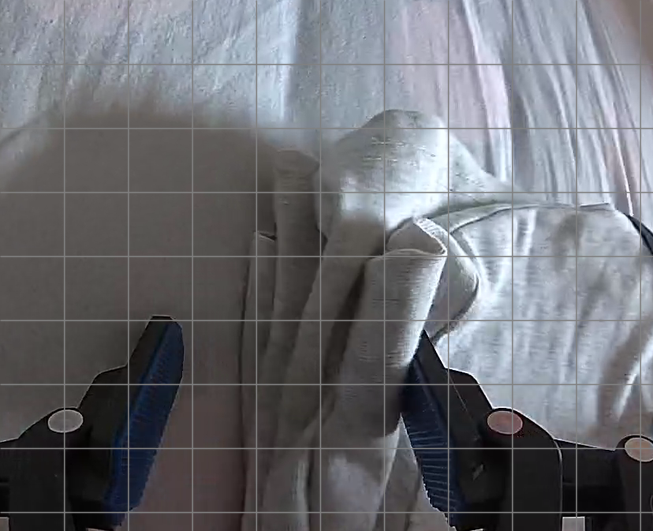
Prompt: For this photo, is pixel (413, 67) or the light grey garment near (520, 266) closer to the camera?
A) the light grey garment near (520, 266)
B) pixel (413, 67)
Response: A) the light grey garment near (520, 266)

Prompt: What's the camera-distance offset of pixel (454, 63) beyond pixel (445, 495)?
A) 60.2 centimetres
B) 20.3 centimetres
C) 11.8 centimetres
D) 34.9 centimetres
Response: C) 11.8 centimetres

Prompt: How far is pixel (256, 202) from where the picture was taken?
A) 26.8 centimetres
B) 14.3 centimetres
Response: B) 14.3 centimetres

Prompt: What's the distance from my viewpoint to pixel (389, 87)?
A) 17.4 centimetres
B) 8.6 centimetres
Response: A) 17.4 centimetres

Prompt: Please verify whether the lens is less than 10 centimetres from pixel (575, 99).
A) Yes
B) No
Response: B) No

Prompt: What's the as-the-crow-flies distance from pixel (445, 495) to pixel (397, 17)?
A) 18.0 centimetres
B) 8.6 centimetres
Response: A) 18.0 centimetres

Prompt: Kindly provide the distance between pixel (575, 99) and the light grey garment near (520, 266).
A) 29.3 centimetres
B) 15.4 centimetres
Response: B) 15.4 centimetres

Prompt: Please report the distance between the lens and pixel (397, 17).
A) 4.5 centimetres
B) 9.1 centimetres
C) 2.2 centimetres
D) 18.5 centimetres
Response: D) 18.5 centimetres

